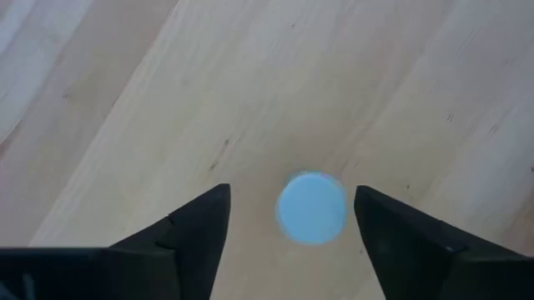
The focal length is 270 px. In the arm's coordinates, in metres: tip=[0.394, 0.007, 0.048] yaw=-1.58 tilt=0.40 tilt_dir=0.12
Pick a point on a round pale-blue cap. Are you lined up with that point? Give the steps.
Round pale-blue cap: pixel (313, 209)
Spot straight below the gripper: (294, 199)
Error right in the image: about 0.007 m
Error up in the image: about -0.002 m
Image right, in the arm's axes = (cos(yaw), sin(yaw)) = (cos(-1.58), sin(-1.58)) = (-0.009, -1.000)
Image up, in the arm's axes = (-sin(yaw), cos(yaw)) = (1.000, -0.009)
Move = error right * image right + error up * image up = 0.007 * (-0.009, -1.000) + (-0.002) * (1.000, -0.009) = (-0.002, -0.007) m
Target = tip + move = (0.394, 0.007) + (-0.002, -0.007) = (0.392, 0.000) m
Length of the move = sqrt((-0.002)^2 + (-0.007)^2) = 0.007 m
Lined up (within 0.02 m)? 0.007 < 0.02, so yes
